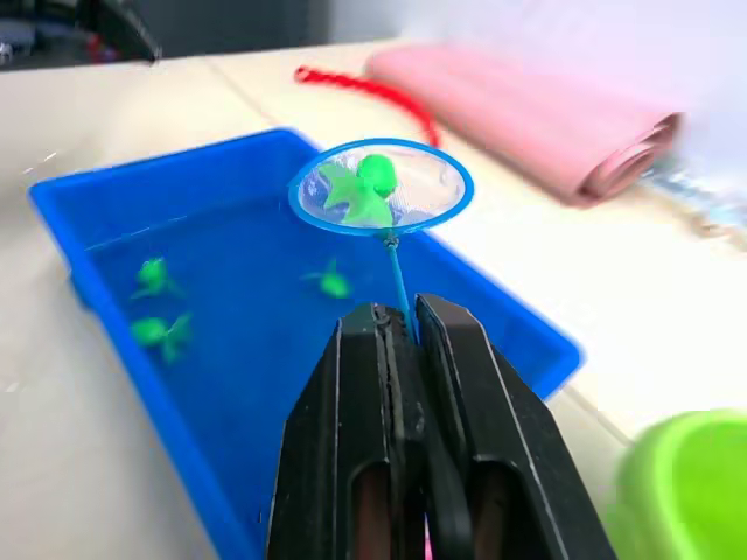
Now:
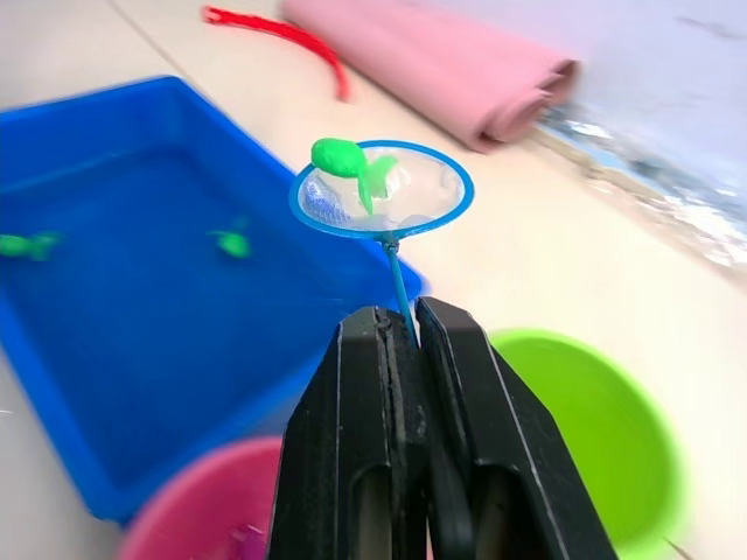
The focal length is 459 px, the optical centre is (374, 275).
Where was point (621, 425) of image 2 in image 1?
out of view
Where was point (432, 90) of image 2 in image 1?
[529, 144]
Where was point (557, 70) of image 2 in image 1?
[659, 123]
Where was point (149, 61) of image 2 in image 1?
[247, 117]
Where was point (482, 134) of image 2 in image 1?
[582, 189]
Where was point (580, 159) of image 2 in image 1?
[690, 215]
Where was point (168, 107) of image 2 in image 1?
[279, 158]
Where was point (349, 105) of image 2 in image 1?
hidden
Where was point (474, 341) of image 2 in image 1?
on the gripper
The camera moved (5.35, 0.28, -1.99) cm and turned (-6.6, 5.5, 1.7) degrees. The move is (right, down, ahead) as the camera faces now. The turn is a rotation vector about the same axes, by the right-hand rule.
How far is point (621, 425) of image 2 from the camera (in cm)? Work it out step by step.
Match in image 1: out of view, so can't triangulate
Depth ≈ 23.1 cm
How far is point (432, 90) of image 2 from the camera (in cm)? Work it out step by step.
Match in image 1: (529, 144)
Lens distortion: small
Without the rotation = (529, 144) rotated by (6.6, -5.5, -1.7) degrees = (482, 85)
Shift in x = 482 - 432 = 50 px
Pixels from centre = 482 - 374 = 108 px
Depth = (focal length * move right - pixels from centre * move ahead) / shift = (459 * 5.35 - 108 * (-1.99)) / 50 = (2455.65 - (-214.92)) / 50 = 2670.57 / 50 = 53.4 cm
